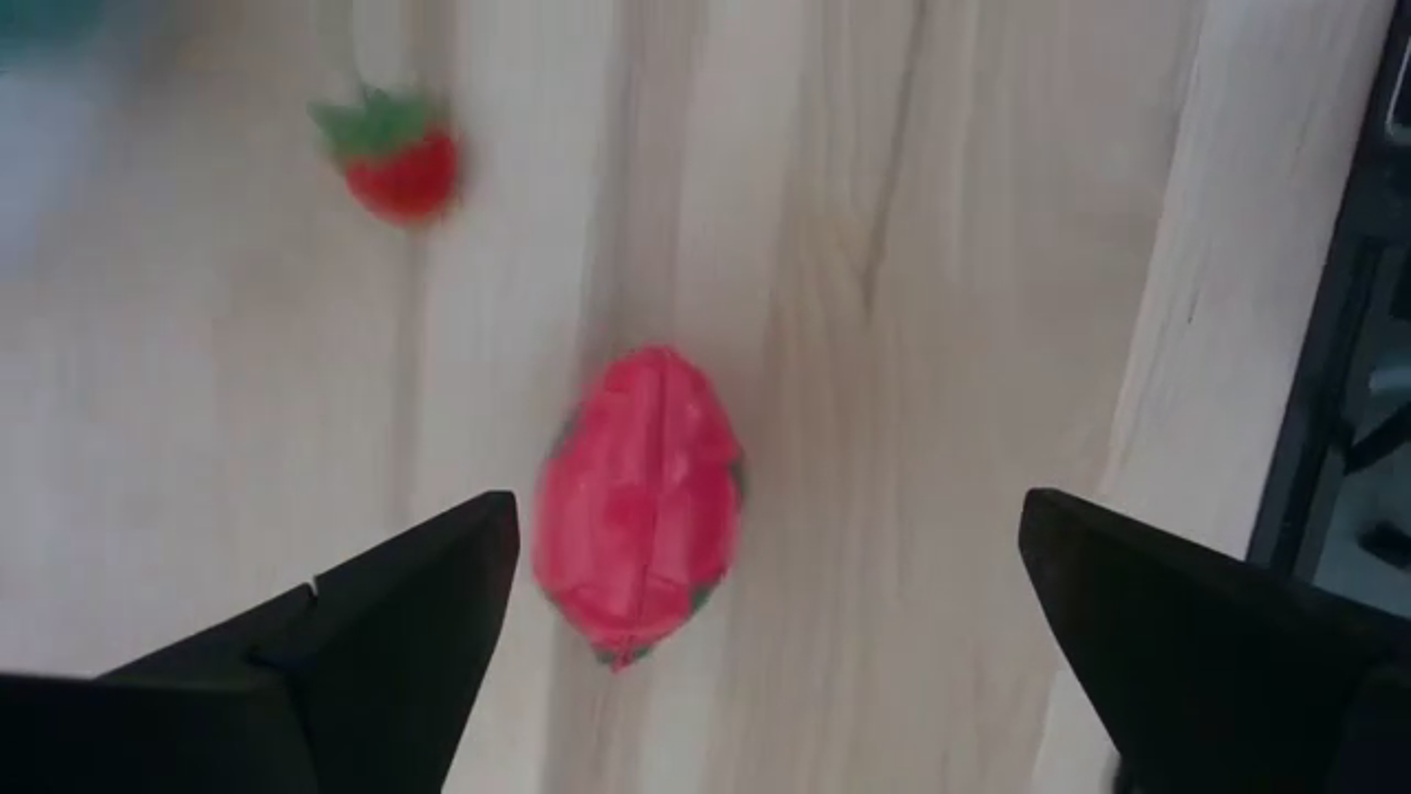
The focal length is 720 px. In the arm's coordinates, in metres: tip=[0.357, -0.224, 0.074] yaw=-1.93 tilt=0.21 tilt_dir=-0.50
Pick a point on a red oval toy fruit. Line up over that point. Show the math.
Red oval toy fruit: pixel (640, 486)
Spot straight below the gripper: (742, 436)
Gap right in the picture ≈ -0.024 m
Gap up in the picture ≈ -0.002 m
Picture right, in the arm's axes = (cos(yaw), sin(yaw)) = (cos(-1.93), sin(-1.93)) = (-0.352, -0.936)
Picture up, in the arm's axes = (-sin(yaw), cos(yaw)) = (0.936, -0.352)
Move = gap right · picture right + gap up · picture up = -0.024 · (-0.352, -0.936) + (-0.002) · (0.936, -0.352) = (0.007, 0.023) m
Target = tip + move = (0.357, -0.224) + (0.007, 0.023) = (0.364, -0.201) m
Distance to move = √(0.007² + 0.023²) = 0.024 m
Lined up to begin with (within 0.02 m)? 0.024 ≥ 0.02, so no
